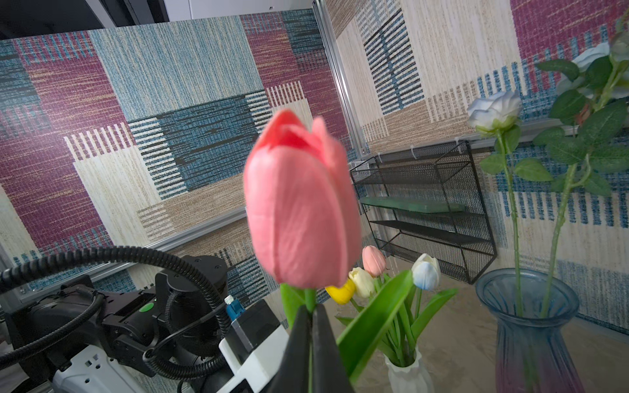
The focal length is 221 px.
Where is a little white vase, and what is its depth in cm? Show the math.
Location: (406, 373)
Endpoints: (388, 378), (427, 371)
Size in pixels = sqrt((427 - 388)**2 + (378 - 371)**2) = 40 px
Real size ~ 5.5 cm
Distance = focal length * real size / size in pixels = 221 * 5.5 / 40 = 30.4 cm
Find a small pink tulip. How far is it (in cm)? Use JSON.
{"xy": [374, 260], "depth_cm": 31.7}
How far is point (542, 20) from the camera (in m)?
0.367
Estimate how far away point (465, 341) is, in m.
0.494
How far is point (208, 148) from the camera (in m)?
0.674
